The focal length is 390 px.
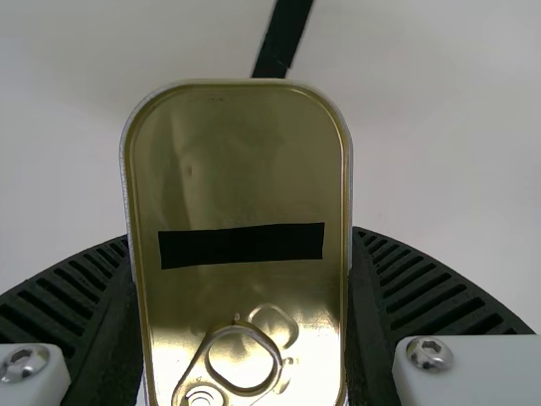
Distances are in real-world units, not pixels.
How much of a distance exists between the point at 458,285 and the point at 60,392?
0.264 feet

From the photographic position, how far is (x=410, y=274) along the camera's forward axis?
0.092m

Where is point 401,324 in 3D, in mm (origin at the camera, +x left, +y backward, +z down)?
(-27, -79, 25)

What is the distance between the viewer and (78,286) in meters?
0.090

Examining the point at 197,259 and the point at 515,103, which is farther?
the point at 515,103

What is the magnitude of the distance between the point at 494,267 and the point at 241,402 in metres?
0.214

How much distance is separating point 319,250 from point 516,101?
0.212 metres

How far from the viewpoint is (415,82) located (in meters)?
0.230

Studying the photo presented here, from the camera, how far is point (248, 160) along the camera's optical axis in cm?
9.6

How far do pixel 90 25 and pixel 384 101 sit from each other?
16.5cm

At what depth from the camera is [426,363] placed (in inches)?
2.39

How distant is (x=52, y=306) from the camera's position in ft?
0.266

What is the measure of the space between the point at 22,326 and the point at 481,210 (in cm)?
24.9

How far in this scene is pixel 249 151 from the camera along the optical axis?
0.314 feet

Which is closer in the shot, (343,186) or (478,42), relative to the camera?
(343,186)

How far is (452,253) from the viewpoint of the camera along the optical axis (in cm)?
24.4

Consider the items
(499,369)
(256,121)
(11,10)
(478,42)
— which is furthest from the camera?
(478,42)

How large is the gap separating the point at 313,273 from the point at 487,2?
224mm

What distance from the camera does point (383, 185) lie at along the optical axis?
23.3 cm

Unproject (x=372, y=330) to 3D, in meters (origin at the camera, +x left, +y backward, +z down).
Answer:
(-0.020, -0.076, 0.025)

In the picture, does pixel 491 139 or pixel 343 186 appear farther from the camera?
pixel 491 139

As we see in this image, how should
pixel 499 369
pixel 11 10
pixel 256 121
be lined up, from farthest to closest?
pixel 11 10 → pixel 256 121 → pixel 499 369

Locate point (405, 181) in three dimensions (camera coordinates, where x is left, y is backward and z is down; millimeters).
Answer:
(-82, -235, -13)
